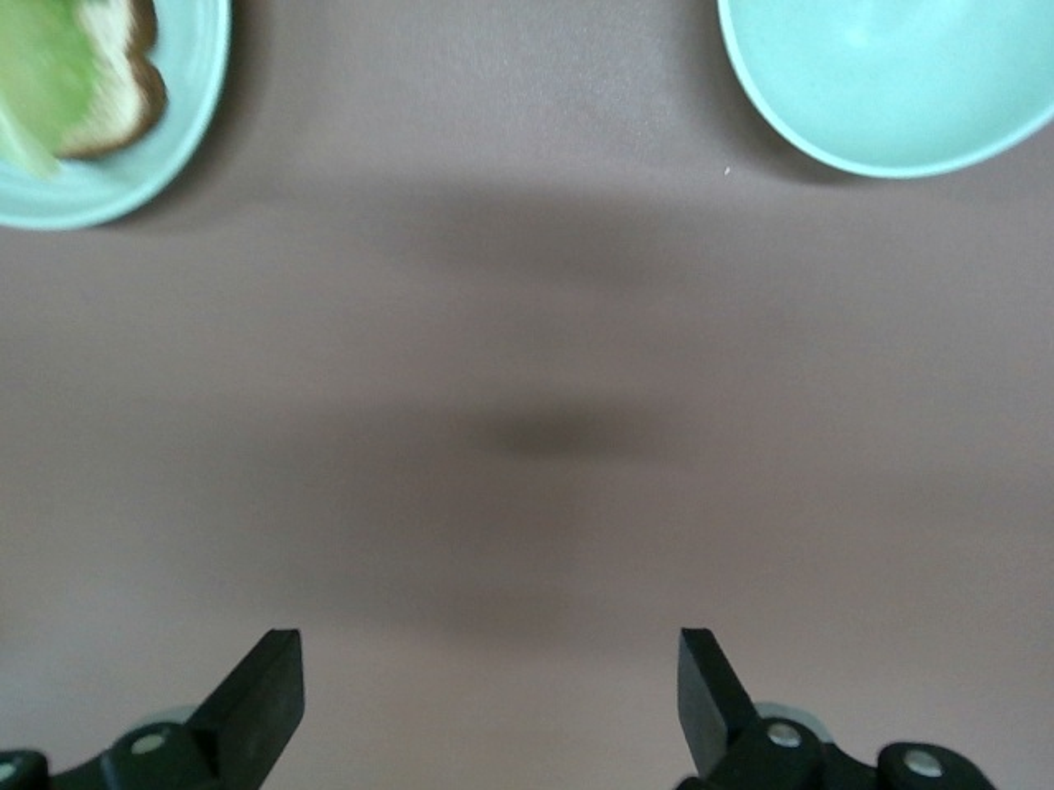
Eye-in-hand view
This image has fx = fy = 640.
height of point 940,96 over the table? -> Its height is 1.9 centimeters.
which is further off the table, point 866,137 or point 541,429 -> It's point 866,137.
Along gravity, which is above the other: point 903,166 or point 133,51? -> Point 903,166 is higher.
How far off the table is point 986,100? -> It's 3.0 centimeters up.
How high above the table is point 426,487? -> It's 0.0 centimeters up.
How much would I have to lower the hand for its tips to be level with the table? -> The drop is 16.8 centimeters.
